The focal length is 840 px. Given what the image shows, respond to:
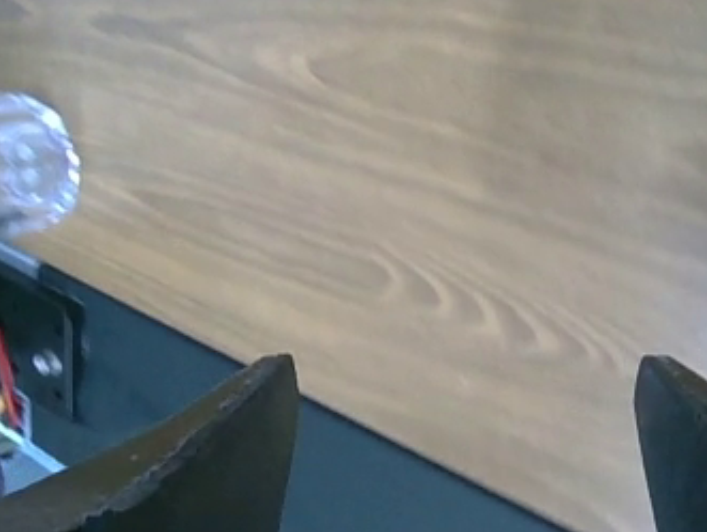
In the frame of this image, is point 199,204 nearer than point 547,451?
No

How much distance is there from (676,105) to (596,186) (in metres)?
0.037

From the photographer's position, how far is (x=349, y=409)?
358 millimetres

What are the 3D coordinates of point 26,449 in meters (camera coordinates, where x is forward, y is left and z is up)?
(0.523, 0.193, -0.110)

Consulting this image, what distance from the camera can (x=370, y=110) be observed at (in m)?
0.326

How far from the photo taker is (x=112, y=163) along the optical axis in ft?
1.407

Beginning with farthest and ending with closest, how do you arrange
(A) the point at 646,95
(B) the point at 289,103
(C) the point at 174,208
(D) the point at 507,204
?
1. (C) the point at 174,208
2. (B) the point at 289,103
3. (D) the point at 507,204
4. (A) the point at 646,95

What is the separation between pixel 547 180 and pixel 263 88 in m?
0.135

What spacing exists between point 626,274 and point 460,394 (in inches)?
3.34

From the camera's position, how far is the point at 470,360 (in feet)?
1.035

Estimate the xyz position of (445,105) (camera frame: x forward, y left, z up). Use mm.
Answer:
(304, -34, 58)

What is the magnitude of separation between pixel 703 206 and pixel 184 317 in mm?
254

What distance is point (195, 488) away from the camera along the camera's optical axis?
3.96 inches

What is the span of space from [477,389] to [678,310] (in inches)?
3.39

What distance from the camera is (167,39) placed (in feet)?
1.278

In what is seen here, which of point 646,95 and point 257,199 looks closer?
point 646,95

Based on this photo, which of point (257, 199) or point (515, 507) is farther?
point (257, 199)

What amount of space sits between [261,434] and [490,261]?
189mm

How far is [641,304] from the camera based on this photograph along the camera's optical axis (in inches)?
10.58

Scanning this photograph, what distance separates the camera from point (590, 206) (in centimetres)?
27.5

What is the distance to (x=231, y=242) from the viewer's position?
0.385 meters

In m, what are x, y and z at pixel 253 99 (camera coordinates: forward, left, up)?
(0.363, 0.041, 0.070)

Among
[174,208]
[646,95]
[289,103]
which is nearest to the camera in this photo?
[646,95]
